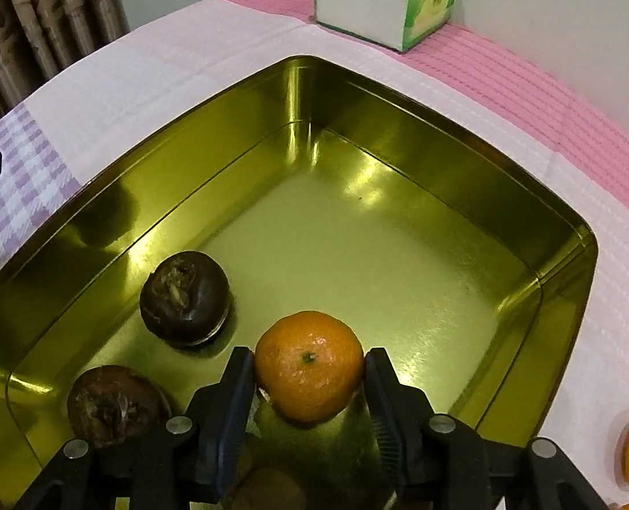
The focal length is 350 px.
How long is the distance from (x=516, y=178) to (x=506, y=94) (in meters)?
0.170

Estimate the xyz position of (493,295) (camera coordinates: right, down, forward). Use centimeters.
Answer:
(8.5, 1.9, 15.2)

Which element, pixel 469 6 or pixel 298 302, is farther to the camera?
pixel 469 6

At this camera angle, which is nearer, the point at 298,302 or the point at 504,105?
the point at 298,302

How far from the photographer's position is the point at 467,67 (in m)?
0.262

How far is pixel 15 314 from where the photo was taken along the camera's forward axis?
0.110 metres

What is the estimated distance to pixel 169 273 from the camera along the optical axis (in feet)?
0.419

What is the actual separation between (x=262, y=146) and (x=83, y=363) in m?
0.145

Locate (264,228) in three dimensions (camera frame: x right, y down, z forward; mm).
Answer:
(-24, -13, 166)

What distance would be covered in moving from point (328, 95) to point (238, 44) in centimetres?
14.6

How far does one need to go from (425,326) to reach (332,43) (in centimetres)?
24.4

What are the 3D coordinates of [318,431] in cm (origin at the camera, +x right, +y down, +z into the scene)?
(0.2, 6.7, 12.3)

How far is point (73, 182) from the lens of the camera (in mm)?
178

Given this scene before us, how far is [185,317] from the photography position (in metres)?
0.122

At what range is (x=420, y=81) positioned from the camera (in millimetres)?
243

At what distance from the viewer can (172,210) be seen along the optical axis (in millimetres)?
167

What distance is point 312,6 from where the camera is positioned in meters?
0.311

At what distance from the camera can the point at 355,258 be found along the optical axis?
159 millimetres

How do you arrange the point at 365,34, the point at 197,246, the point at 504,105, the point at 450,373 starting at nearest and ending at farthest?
1. the point at 450,373
2. the point at 197,246
3. the point at 504,105
4. the point at 365,34

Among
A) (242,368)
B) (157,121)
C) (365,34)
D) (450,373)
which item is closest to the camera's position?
(242,368)

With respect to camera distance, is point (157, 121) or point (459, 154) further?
point (157, 121)

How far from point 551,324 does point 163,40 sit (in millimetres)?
368

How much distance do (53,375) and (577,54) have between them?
1.572 ft
